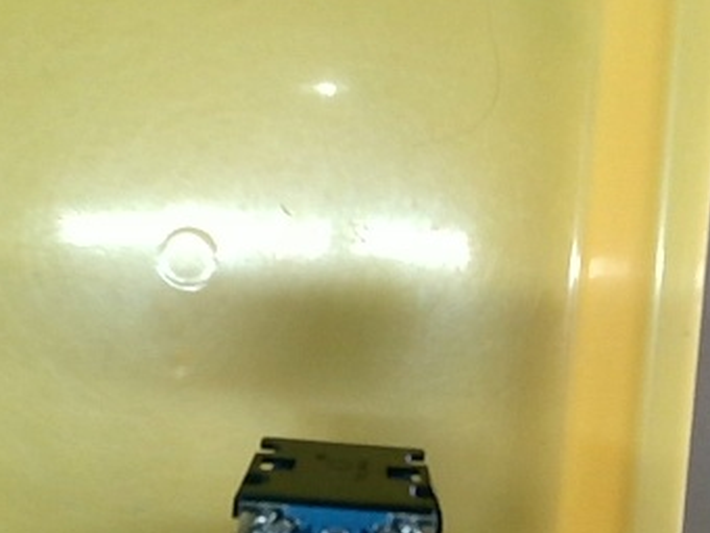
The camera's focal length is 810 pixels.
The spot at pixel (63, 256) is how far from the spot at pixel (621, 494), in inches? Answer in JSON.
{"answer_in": 6.4}
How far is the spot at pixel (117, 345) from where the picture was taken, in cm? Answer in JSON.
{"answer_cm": 22.0}
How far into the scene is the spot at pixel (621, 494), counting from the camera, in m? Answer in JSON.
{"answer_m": 0.207}
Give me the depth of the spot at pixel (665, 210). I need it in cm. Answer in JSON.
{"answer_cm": 20.1}
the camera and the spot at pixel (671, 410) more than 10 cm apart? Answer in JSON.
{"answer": true}
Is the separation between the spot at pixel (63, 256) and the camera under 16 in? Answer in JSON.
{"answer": true}
